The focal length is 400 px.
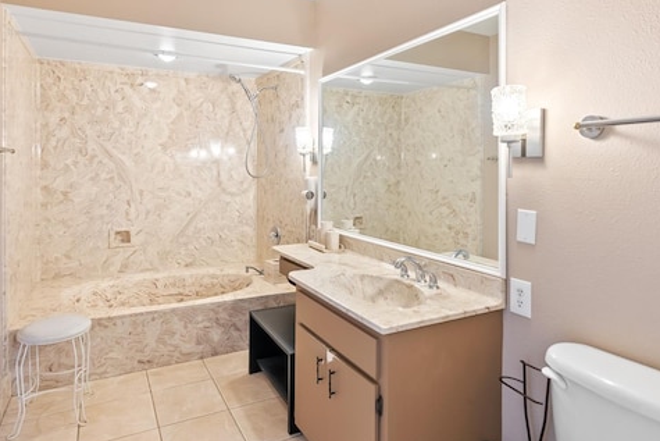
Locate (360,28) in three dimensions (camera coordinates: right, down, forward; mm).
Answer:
(189, -1214, 2456)

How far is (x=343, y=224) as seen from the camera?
2762 mm

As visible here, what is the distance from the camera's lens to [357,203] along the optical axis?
2.64 meters

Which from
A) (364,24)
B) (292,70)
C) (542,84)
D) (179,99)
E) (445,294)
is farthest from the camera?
(179,99)

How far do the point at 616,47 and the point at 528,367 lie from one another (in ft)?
3.79

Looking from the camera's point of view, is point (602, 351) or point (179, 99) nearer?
point (602, 351)

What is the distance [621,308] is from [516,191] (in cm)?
51

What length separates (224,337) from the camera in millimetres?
2958

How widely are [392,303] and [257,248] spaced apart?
2501 mm

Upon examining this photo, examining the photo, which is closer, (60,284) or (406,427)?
(406,427)

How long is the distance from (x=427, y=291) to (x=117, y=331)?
6.76 feet

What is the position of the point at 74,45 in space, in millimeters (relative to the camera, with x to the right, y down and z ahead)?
(-1934, -1324, 2828)

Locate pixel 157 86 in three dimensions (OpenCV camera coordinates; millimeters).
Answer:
(-1664, -1288, 3674)

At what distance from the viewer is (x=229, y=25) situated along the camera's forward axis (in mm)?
2660

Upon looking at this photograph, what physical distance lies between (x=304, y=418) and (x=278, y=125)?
252 cm

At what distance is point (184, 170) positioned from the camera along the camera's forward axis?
388cm

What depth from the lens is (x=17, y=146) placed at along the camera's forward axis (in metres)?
2.52

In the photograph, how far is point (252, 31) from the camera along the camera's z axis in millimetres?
2733

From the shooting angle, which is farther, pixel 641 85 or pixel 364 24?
pixel 364 24

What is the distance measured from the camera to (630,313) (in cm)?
129

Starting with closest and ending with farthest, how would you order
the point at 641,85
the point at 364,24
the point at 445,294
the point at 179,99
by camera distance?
the point at 641,85
the point at 445,294
the point at 364,24
the point at 179,99

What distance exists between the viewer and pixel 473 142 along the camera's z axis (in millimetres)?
1821

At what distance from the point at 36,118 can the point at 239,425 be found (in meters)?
2.96
